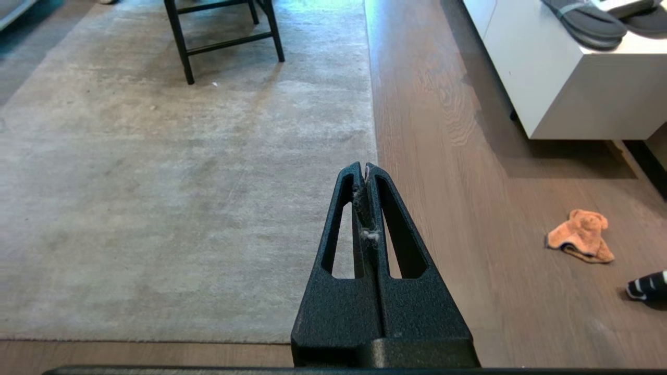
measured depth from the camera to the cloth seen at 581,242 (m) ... 0.95
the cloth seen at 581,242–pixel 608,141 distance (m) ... 0.53
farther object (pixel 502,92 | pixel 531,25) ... pixel 502,92
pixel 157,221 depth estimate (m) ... 1.01
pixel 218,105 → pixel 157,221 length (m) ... 0.53
